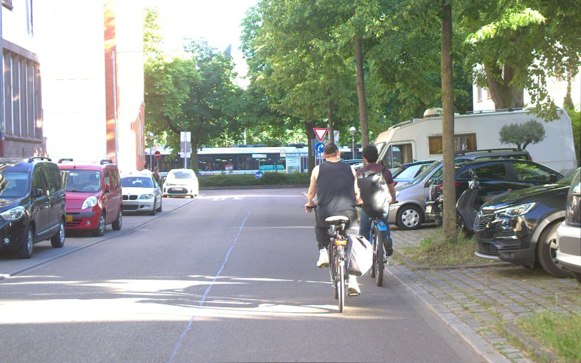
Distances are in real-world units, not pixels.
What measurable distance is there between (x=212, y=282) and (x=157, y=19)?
5394 centimetres

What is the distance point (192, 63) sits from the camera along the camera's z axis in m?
66.6

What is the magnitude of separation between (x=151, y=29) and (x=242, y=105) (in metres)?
12.5

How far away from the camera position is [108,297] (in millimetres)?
12049

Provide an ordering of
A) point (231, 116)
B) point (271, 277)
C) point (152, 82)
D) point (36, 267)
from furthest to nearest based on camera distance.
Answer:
1. point (231, 116)
2. point (152, 82)
3. point (36, 267)
4. point (271, 277)

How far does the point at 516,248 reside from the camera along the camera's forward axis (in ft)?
41.1

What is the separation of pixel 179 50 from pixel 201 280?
2200 inches

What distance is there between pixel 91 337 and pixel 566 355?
13.5 ft

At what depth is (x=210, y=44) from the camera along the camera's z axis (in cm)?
7664

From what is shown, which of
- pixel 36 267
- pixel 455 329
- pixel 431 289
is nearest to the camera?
pixel 455 329

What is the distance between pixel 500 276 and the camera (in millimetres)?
13270

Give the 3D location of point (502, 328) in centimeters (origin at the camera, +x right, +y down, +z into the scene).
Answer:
(187, 132, 911)

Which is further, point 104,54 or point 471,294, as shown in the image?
point 104,54

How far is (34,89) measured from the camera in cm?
3351

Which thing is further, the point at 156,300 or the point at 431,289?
the point at 431,289

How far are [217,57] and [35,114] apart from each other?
4287 cm

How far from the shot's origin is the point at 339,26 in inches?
1149

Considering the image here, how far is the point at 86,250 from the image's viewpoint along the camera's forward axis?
20.4 m

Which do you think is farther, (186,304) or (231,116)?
(231,116)

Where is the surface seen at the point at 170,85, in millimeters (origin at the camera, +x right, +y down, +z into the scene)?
(-7522, -5847, 66124)

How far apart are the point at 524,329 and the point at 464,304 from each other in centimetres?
203

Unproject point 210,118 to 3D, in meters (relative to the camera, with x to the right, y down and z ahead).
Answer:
(-5.75, -4.30, 76.02)

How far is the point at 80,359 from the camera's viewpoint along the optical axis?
8222 millimetres
